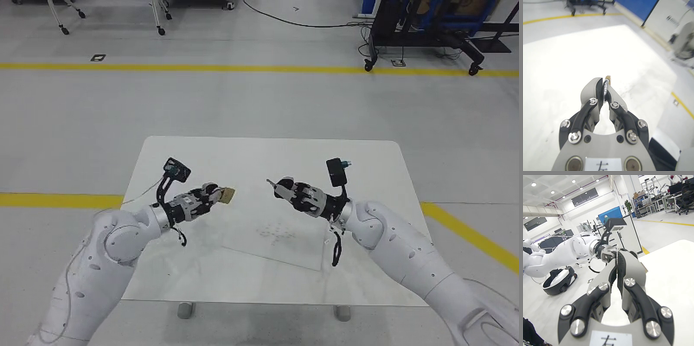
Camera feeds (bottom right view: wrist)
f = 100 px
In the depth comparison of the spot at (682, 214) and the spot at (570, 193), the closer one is the spot at (682, 214).
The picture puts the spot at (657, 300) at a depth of 1.1 ft.
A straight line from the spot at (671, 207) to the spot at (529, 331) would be 19.6 ft long.
